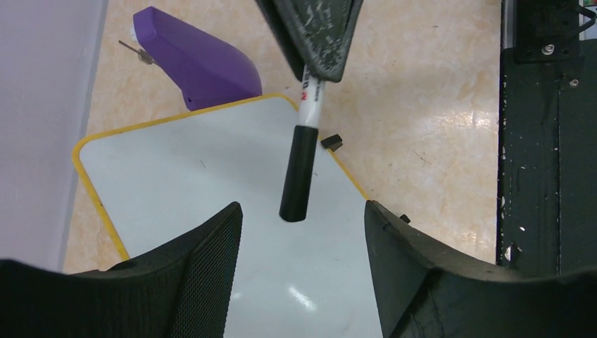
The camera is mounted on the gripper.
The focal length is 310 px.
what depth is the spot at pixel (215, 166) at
Looks like 33.7 cm.
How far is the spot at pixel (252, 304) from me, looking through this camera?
The depth is 27.3 cm.
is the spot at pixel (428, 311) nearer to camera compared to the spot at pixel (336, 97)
yes
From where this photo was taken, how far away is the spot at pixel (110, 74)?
About 58.3 cm.
